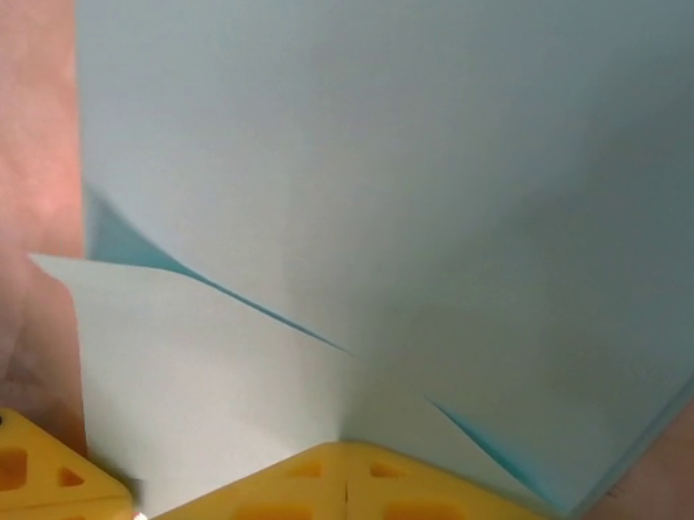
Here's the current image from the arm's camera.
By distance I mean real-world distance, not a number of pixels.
(1) Estimate the distance that separates the spot at pixel (659, 404) and the spot at pixel (406, 116).
Solution: The distance is about 1.8 inches.
(2) Estimate the distance that separates the spot at pixel (12, 145) and the spot at pixel (309, 236).
Solution: The distance is about 2.7 inches.
(3) Estimate the distance that separates the spot at pixel (221, 212) and the spot at pixel (190, 227).
Solution: The distance is about 0.3 inches.
(4) Quick one: the spot at pixel (221, 212) or the spot at pixel (659, 404), which is farther out from the camera?
Solution: the spot at pixel (221, 212)
